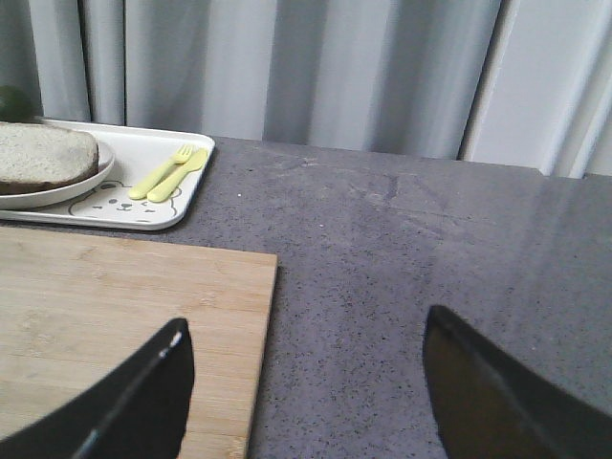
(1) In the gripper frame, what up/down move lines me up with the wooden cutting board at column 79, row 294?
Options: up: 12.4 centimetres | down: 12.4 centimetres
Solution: down: 12.4 centimetres
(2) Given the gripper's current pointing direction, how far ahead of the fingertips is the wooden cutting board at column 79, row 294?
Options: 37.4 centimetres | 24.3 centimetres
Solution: 24.3 centimetres
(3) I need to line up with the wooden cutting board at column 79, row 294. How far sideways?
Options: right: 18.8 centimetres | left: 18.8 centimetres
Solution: left: 18.8 centimetres
